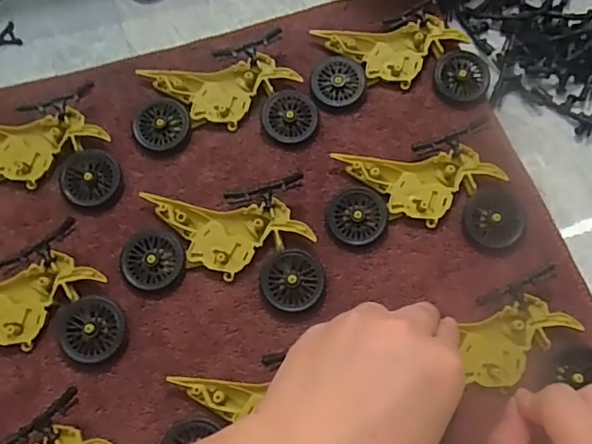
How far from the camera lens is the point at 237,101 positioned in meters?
0.354

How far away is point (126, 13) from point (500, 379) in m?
0.357

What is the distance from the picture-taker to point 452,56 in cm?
36.5

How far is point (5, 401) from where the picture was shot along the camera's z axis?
294mm

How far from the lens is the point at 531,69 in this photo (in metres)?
0.373

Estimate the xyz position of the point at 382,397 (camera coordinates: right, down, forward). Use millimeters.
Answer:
(34, 69, 207)

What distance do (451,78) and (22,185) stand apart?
29.3 centimetres

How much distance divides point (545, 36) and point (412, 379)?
11.30 inches

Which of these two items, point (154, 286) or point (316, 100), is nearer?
point (154, 286)

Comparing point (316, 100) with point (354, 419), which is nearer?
point (354, 419)

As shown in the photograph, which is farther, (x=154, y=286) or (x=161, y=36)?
(x=161, y=36)

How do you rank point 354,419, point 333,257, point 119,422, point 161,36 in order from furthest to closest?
point 161,36 → point 333,257 → point 119,422 → point 354,419

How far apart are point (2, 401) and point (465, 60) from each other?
357 mm

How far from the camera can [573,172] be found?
0.350m

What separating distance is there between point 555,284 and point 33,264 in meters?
0.310

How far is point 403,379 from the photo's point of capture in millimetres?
211

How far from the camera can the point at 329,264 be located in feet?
1.061

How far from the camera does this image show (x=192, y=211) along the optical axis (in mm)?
325

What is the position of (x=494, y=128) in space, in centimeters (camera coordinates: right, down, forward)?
(13.2, -6.2, 35.2)

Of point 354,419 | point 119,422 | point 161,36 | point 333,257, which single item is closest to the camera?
point 354,419

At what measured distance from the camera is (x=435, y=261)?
325 millimetres

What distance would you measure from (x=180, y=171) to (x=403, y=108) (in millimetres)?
156

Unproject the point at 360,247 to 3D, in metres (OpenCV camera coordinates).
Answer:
(0.040, 0.016, 0.327)
